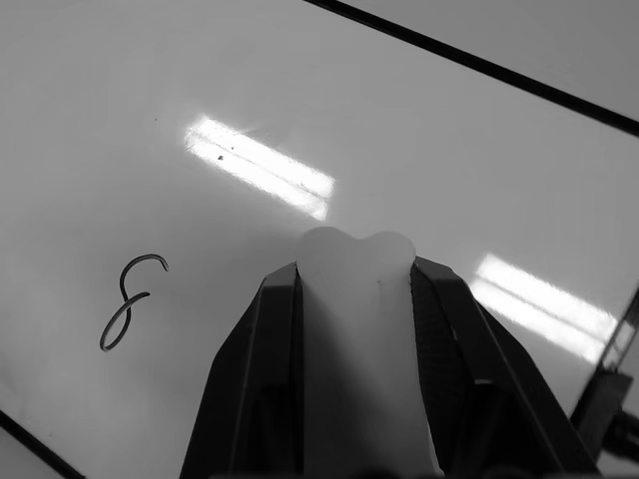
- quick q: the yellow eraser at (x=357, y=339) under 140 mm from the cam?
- Yes
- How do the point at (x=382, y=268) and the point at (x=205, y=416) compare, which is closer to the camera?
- The point at (x=205, y=416) is nearer the lens.
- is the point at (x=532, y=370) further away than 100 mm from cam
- No
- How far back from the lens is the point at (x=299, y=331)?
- Roughly 78 mm.
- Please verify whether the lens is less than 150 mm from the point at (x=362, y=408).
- Yes
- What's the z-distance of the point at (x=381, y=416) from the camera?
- The depth is 82 mm.
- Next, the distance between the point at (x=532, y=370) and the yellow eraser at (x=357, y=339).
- About 35 mm apart.
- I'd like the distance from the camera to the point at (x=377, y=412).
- 82 mm.
